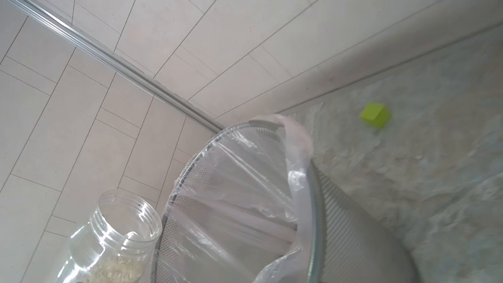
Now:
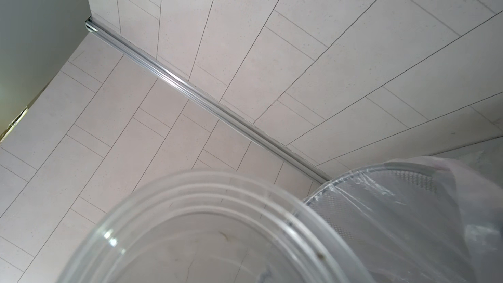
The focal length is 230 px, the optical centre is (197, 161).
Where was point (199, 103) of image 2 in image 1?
[90, 53]
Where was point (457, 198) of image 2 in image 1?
[285, 150]
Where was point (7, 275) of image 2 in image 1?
out of view
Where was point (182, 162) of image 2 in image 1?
[77, 123]
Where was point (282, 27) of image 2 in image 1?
out of view
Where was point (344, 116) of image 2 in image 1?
[233, 72]
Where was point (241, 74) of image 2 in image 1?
[134, 21]
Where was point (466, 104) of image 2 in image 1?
[315, 64]
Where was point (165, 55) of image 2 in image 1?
out of view
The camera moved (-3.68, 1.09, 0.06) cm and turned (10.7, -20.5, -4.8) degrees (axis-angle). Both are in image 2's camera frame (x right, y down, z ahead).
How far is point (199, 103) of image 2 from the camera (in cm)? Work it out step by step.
In image 1: (90, 53)
Lens distortion: small, but non-square pixels can throw off triangulation
Estimated depth ≈ 79.3 cm
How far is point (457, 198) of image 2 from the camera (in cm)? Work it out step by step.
In image 1: (285, 150)
Lens distortion: small
Corrected for the turn = (285, 150) rotated by (-10.7, 20.5, 4.8) degrees = (401, 210)
Shift in x = 401 - 457 = -56 px
Pixels from centre = 401 - 197 = 204 px
Depth = (focal length × move right - pixels from centre × move ahead) / shift = (230 × (-3.68) - 204 × 0.06) / (-56) = (-846.4 - 12.24) / (-56) = -858.64 / (-56) = 15.3 cm
